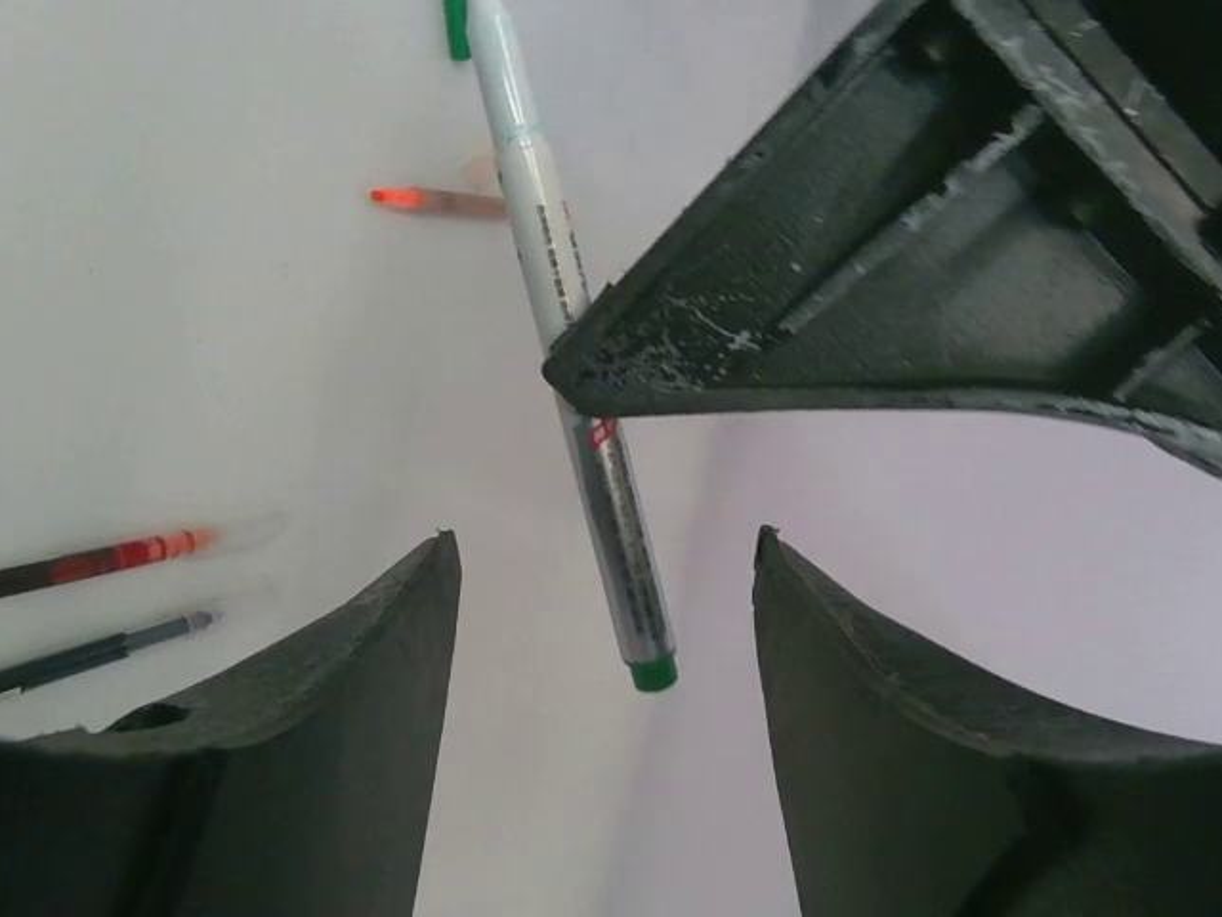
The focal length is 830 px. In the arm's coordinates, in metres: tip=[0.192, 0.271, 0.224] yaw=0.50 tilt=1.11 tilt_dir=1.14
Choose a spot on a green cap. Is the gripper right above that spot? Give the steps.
Green cap: at (652, 673)
Going straight down, the gripper lands at: (607, 552)
Error right in the picture ~ 0.004 m
Error up in the picture ~ -0.025 m
Picture right, in the arm's axes = (cos(yaw), sin(yaw)) = (cos(0.50), sin(0.50)) = (0.878, 0.479)
Picture up, in the arm's axes = (-sin(yaw), cos(yaw)) = (-0.479, 0.878)
Move = error right * picture right + error up * picture up = 0.004 * (0.878, 0.479) + (-0.025) * (-0.479, 0.878) = (0.015, -0.020) m
Goal = tip + move = (0.192, 0.271) + (0.015, -0.020) = (0.207, 0.251) m
Distance to move = sqrt(0.015**2 + (-0.020)**2) = 0.025 m
Lined up (within 0.02 m)? 0.025 >= 0.02, so no
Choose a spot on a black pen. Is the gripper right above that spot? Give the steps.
Black pen: at (4, 682)
Going straight down, the gripper lands at: (607, 552)
Error right in the picture ~ -0.023 m
Error up in the picture ~ -0.091 m
Picture right, in the arm's axes = (cos(yaw), sin(yaw)) = (cos(0.50), sin(0.50)) = (0.878, 0.479)
Picture up, in the arm's axes = (-sin(yaw), cos(yaw)) = (-0.479, 0.878)
Move = error right * picture right + error up * picture up = -0.023 * (0.878, 0.479) + (-0.091) * (-0.479, 0.878) = (0.023, -0.091) m
Goal = tip + move = (0.192, 0.271) + (0.023, -0.091) = (0.215, 0.180) m
Distance to move = sqrt(0.023**2 + (-0.091)**2) = 0.094 m
Lined up (within 0.02 m)? 0.094 >= 0.02, so no
